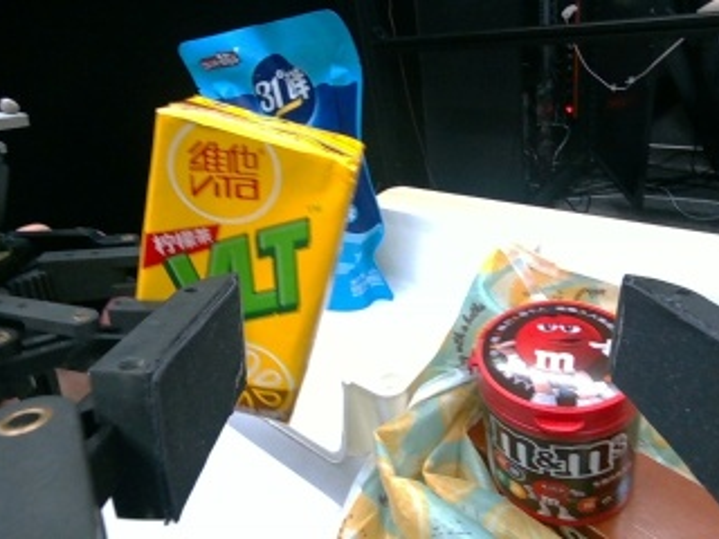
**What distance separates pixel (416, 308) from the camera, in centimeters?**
It's 44.6 centimeters away.

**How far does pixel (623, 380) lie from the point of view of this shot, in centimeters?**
It's about 9.3 centimeters away.

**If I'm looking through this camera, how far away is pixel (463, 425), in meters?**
Roughly 0.252 meters.

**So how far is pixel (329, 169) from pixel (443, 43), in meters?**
~1.324 meters

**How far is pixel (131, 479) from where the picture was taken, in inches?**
That's 2.6 inches.

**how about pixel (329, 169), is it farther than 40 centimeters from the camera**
no

